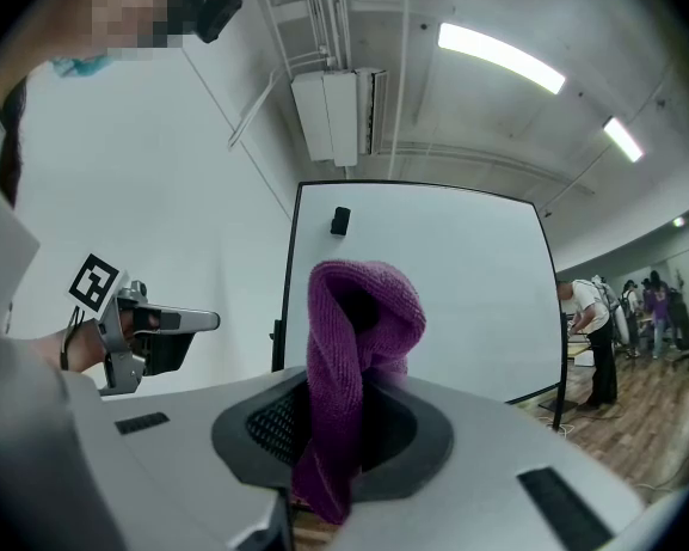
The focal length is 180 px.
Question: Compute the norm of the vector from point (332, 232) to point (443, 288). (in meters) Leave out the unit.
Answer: 0.435

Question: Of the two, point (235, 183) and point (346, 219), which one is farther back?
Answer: point (235, 183)

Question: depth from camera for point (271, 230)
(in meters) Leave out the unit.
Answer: 1.378

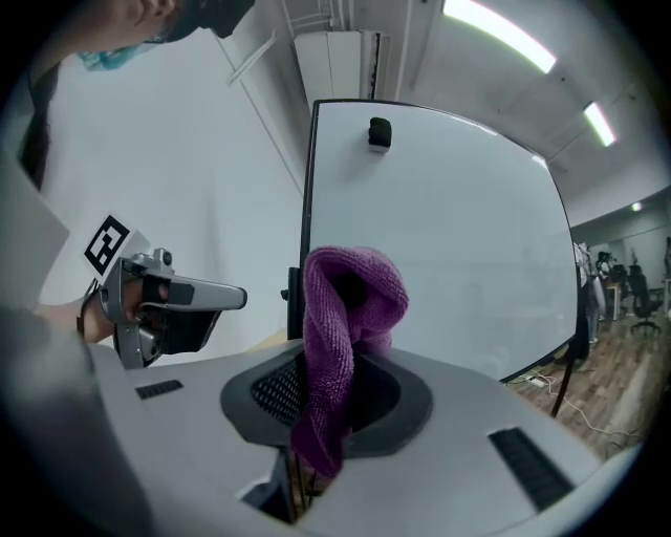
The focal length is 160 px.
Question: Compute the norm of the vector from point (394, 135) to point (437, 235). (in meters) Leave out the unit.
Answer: 0.309

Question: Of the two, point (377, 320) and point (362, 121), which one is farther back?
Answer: point (362, 121)

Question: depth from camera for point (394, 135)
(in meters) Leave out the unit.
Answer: 0.360

